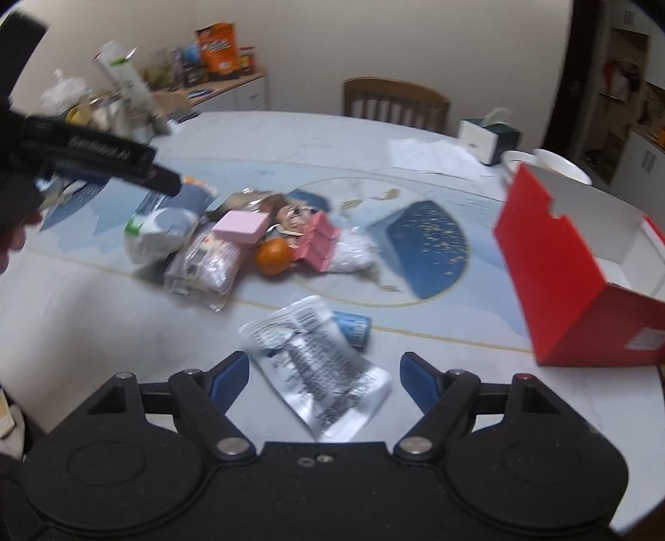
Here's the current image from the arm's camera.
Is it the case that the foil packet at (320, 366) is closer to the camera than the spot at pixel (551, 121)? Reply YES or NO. YES
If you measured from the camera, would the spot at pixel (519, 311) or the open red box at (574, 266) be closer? The open red box at (574, 266)
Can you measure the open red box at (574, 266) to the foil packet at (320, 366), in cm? 21.5 cm
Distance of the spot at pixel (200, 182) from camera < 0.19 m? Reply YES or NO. NO
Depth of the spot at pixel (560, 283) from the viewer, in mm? 206 mm
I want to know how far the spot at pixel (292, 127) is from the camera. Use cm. 61.5 cm
